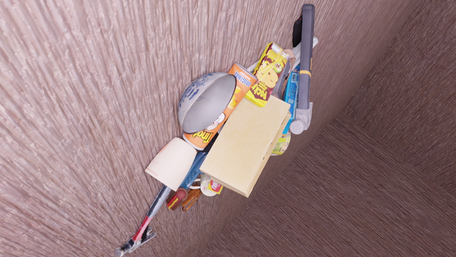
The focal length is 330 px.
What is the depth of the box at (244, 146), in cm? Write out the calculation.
Edges: (271, 95), (224, 186)
Actual size across the view ≈ 25.9 cm
Size in the image = √((271 − 224)² + (186 − 95)²) = 102 px
Depth = focal length × actual size / size in the image = 330 × 25.9 / 102 = 83.8 cm
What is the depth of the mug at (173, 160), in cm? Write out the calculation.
Edges: (186, 142), (159, 181)
Actual size across the view ≈ 11.0 cm
Size in the image = √((186 − 159)² + (181 − 142)²) = 47 px
Depth = focal length × actual size / size in the image = 330 × 11.0 / 47 = 77.2 cm
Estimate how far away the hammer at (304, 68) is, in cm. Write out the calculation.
Edges: (311, 4), (298, 134)
Actual size across the view ≈ 33.5 cm
Size in the image = √((311 − 298)² + (134 − 4)²) = 131 px
Depth = focal length × actual size / size in the image = 330 × 33.5 / 131 = 84.4 cm
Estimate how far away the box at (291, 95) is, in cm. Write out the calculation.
Edges: (292, 70), (286, 133)
Actual size across the view ≈ 18.7 cm
Size in the image = √((292 − 286)² + (133 − 70)²) = 63 px
Depth = focal length × actual size / size in the image = 330 × 18.7 / 63 = 98.0 cm
